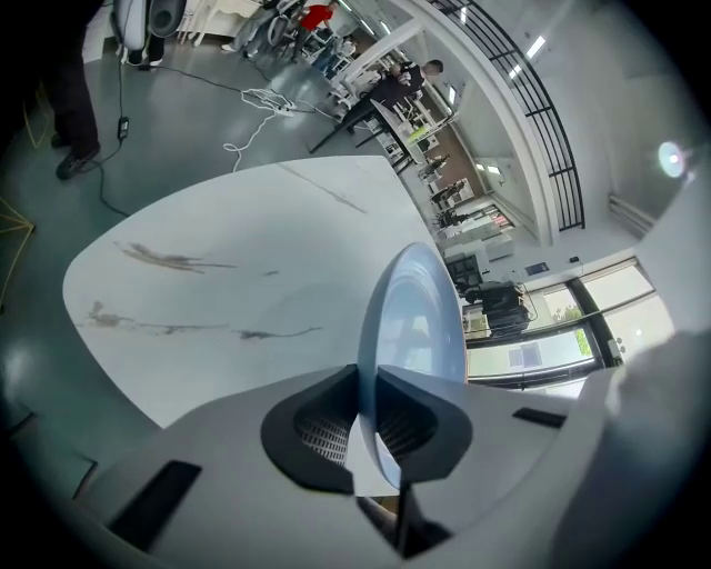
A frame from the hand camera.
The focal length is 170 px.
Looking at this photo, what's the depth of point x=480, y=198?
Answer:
443.0 centimeters.
